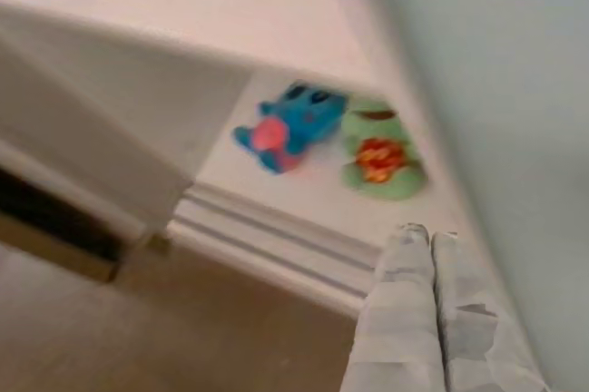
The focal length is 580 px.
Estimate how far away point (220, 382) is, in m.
0.993
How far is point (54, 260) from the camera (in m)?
1.022
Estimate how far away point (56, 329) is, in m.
1.139
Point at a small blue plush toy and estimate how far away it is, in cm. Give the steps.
Location: (299, 122)
Opposite edges: (275, 100), (313, 143)
Size in the image = √((313 − 275)² + (143 − 100)²) = 57 px
Real size ≈ 9.3 cm
Depth = focal length × real size / size in the image = 580 × 9.3 / 57 = 94.6 cm
